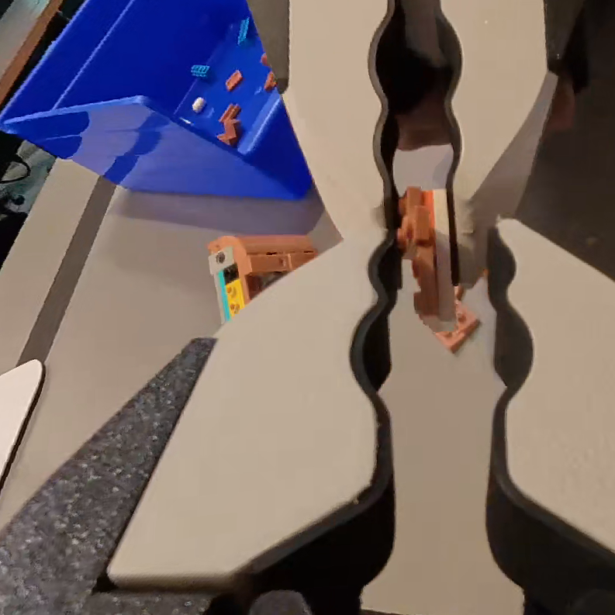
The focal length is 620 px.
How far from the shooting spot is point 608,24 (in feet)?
0.848

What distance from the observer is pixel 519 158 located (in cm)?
14.0

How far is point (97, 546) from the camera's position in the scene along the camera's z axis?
7.4 cm

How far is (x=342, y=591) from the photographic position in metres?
0.077

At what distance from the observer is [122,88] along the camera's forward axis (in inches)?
22.44

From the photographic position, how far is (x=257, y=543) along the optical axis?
0.070 metres

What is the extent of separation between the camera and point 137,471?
0.266 ft
